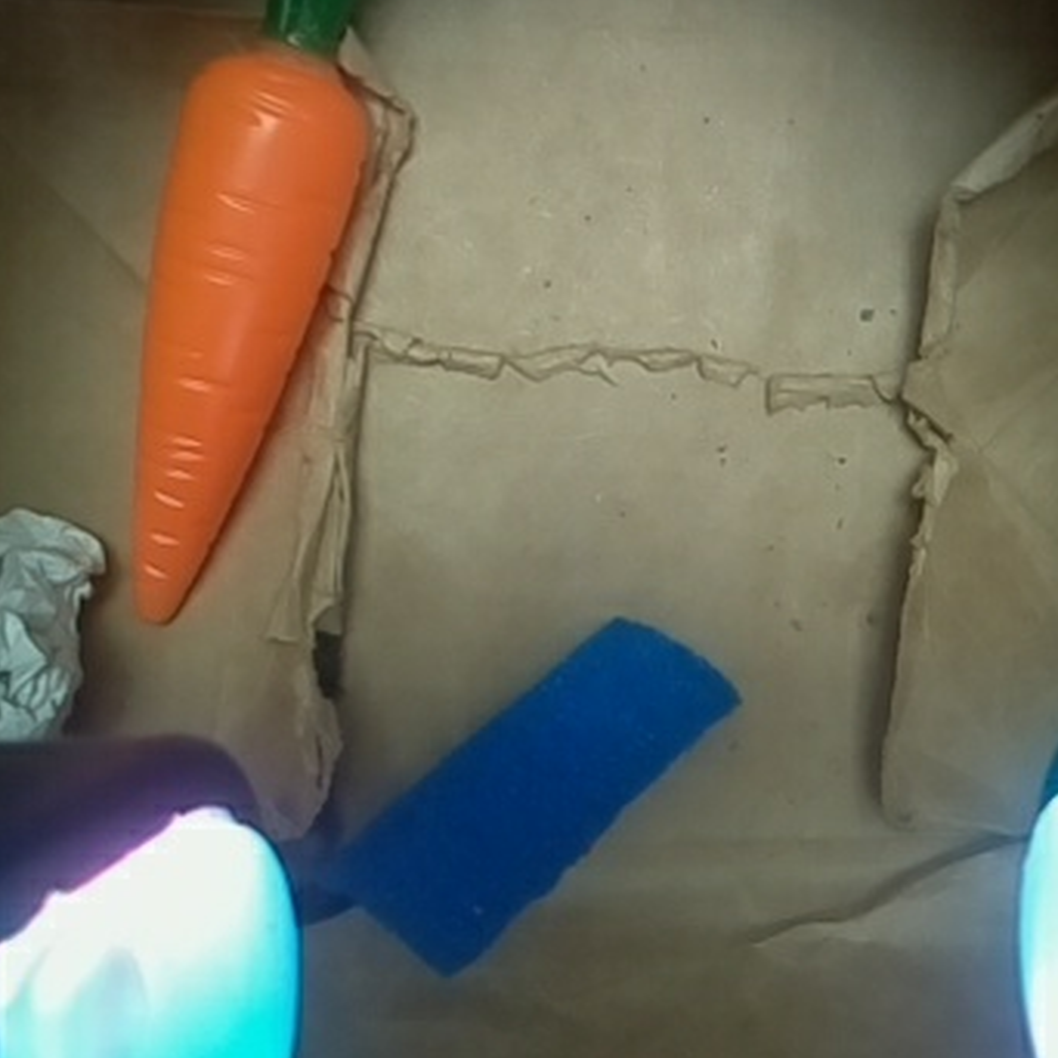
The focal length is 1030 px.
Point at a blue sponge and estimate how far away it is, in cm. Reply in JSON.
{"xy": [521, 802], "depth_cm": 16.9}
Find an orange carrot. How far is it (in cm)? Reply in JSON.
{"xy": [273, 125], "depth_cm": 15.5}
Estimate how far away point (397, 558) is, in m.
0.187
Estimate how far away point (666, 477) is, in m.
0.192
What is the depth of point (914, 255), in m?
0.193
